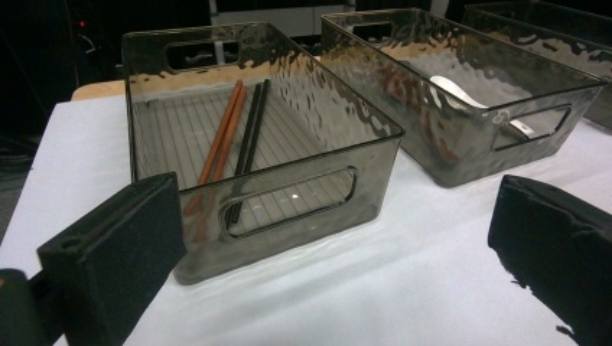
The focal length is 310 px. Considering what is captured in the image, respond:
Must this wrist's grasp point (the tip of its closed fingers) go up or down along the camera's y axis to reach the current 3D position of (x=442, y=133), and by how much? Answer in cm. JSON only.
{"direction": "up", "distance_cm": 4.0}

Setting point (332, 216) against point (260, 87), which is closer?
point (332, 216)

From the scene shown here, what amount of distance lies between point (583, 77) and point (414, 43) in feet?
0.742

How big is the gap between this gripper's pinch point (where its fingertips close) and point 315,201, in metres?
0.137

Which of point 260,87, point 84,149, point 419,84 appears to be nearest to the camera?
point 419,84

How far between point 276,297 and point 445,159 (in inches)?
6.79

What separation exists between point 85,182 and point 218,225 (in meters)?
0.167

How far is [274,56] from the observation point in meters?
0.367

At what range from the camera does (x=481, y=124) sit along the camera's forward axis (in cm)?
22.7

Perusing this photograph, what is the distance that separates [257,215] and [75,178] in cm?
16.6

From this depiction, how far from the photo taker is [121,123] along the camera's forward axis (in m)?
0.332

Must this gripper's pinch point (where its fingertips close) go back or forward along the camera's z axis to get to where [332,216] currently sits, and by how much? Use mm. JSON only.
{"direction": "forward", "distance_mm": 98}

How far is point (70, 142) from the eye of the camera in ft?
0.999

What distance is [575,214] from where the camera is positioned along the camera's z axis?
6.4 centimetres

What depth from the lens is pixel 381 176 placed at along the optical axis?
0.680 ft

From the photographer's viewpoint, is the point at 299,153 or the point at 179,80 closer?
the point at 299,153

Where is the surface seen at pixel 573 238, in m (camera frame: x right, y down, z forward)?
(0.055, 0.013, 0.063)

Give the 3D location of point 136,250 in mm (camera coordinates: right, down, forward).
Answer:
(-36, 16, 66)

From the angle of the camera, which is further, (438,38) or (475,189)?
(438,38)

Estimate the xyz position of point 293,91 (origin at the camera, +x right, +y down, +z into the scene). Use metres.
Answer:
(-0.014, -0.089, 0.341)

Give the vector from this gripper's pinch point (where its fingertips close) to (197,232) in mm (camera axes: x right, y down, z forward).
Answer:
(-68, 24, 54)

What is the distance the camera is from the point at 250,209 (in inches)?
9.46

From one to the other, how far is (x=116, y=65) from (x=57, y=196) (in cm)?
180.5

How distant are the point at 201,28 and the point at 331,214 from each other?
0.263 metres

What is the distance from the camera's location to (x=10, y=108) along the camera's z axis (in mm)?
1208

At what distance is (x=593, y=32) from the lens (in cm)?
45.2

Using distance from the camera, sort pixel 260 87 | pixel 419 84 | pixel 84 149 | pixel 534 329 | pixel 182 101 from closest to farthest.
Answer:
pixel 534 329
pixel 419 84
pixel 84 149
pixel 182 101
pixel 260 87
